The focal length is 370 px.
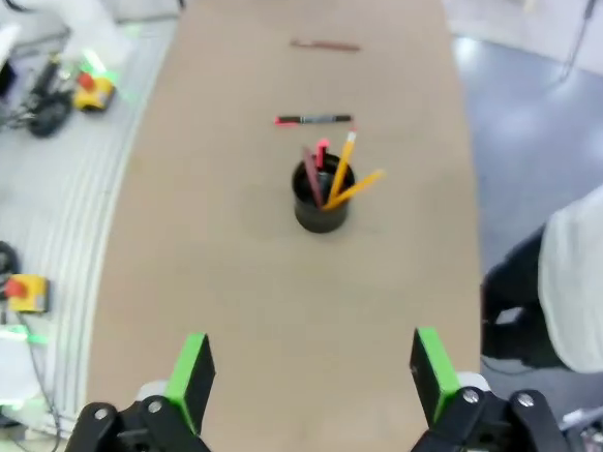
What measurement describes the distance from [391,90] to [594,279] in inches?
19.27

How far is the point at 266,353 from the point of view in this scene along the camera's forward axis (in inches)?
19.80

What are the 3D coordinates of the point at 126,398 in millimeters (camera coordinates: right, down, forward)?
(-265, 259, 482)

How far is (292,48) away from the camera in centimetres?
68.2

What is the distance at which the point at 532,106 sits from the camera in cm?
173.1

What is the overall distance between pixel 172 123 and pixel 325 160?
31.3 cm

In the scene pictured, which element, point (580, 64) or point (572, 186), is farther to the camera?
point (580, 64)

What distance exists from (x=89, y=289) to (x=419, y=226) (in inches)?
25.20

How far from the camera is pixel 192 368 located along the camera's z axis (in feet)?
0.370

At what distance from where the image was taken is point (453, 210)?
0.563 meters

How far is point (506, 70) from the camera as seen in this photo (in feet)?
5.954

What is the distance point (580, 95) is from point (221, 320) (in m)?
2.424

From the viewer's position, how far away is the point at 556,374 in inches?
50.86

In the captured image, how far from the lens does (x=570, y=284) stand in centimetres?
54.2

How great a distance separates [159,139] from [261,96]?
19.6 centimetres

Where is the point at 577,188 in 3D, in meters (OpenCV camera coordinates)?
(1.430, -0.202, 1.568)

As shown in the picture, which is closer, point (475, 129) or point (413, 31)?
point (413, 31)

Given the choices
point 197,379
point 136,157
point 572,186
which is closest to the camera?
point 197,379

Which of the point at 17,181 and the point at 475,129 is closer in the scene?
the point at 17,181

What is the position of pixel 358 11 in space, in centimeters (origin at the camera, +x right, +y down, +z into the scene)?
(12.2, -46.4, 71.6)

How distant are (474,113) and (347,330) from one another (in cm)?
162.7

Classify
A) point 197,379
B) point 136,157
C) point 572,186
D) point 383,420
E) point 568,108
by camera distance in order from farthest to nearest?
point 568,108, point 572,186, point 136,157, point 383,420, point 197,379

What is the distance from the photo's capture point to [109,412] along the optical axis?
8.5 cm
